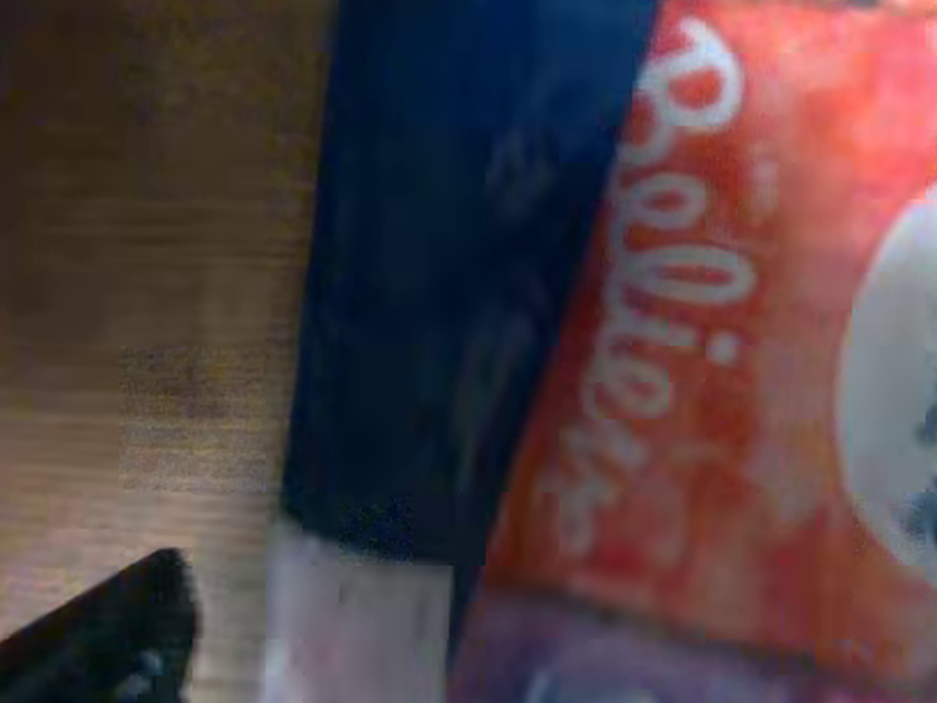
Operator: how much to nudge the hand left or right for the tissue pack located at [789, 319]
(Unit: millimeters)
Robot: right by 20 mm
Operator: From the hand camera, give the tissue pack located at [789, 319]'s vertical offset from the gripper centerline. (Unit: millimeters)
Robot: up by 46 mm
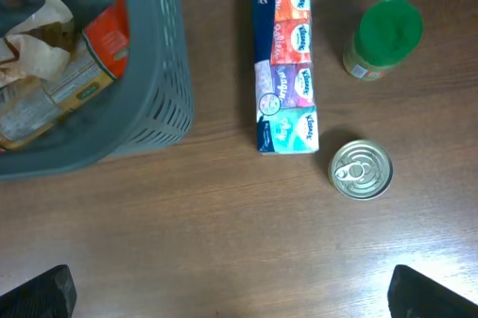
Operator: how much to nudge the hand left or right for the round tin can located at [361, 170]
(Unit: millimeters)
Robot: right by 159 mm
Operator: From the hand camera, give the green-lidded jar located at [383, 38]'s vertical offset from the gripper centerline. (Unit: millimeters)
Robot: up by 63 mm
